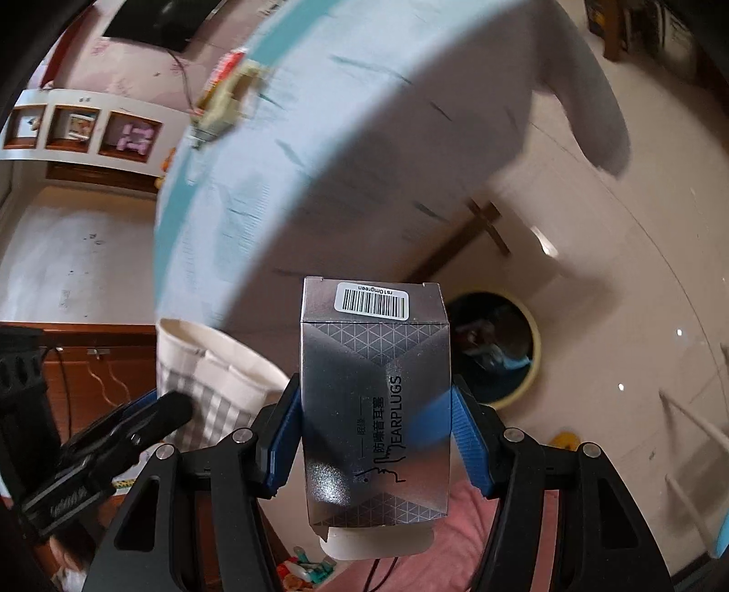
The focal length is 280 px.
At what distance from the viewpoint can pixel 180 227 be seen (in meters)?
0.294

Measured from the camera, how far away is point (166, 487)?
4.5cm

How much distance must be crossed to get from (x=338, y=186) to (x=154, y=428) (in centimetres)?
17.4

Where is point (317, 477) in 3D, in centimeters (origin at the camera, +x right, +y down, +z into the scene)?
(-2.2, 6.3, 9.2)

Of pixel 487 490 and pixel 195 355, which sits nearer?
pixel 487 490

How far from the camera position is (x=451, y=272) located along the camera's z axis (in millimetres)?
765

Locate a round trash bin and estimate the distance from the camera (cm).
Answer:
(506, 350), 56.4 cm

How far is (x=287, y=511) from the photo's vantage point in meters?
1.139

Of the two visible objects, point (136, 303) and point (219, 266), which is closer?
point (219, 266)

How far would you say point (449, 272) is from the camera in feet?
2.515

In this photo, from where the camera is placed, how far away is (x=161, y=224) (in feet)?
1.361

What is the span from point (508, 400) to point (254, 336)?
46.8cm

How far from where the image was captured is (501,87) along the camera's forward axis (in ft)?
0.411

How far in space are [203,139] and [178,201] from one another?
112mm

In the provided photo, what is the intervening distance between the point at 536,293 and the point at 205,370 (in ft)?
2.314

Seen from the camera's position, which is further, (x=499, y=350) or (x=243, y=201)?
(x=499, y=350)

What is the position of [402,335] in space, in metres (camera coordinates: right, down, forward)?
(0.010, 0.009, 0.107)

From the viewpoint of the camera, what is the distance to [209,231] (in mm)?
217
